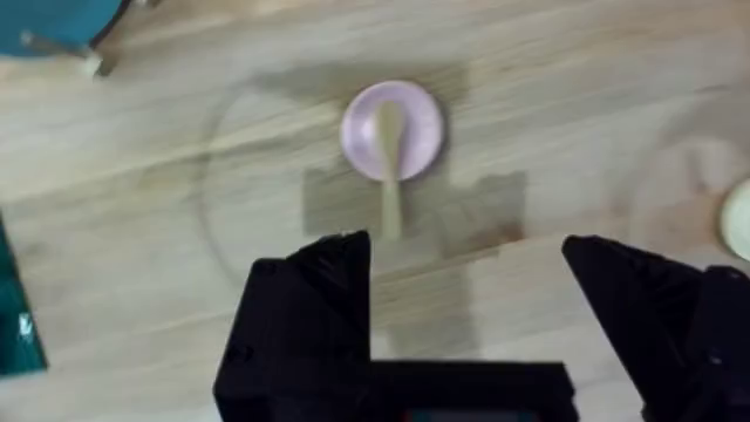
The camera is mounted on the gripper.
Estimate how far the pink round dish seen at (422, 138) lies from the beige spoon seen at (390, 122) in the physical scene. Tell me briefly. Somewhere around 0.029 m.
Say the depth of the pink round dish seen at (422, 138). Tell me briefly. The pink round dish seen at (422, 138) sits about 0.349 m away.
